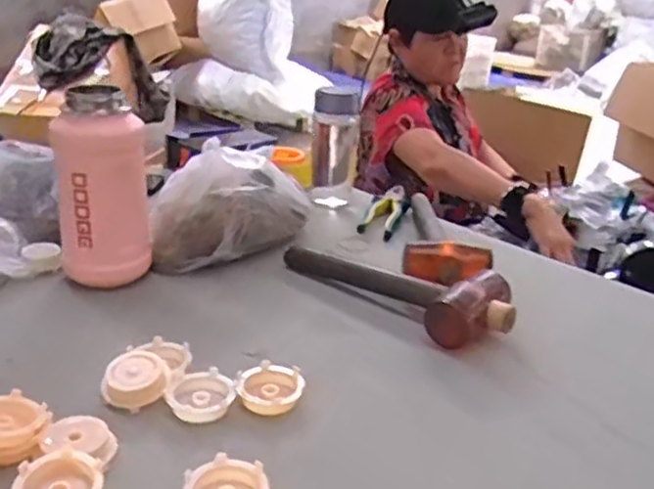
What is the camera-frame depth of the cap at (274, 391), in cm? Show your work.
Edges: (235, 385), (305, 385)
True size parallel to the image plane ≈ 6.1 cm
Size in the image = 305 - 235 = 70 px
Focal length ≈ 700 px
Depth = focal length · true size / size in the image = 700 · 6.1 / 70 = 61.0 cm
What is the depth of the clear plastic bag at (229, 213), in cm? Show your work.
Edges: (149, 205), (310, 205)
True size parallel to the image plane ≈ 20.1 cm
Size in the image = 310 - 149 = 161 px
Depth = focal length · true size / size in the image = 700 · 20.1 / 161 = 87.4 cm
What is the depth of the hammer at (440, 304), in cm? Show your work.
Edges: (286, 265), (511, 293)
True size parallel to the image plane ≈ 25.6 cm
Size in the image = √((511 - 286)² + (293 - 265)²) = 227 px
Depth = focal length · true size / size in the image = 700 · 25.6 / 227 = 78.9 cm
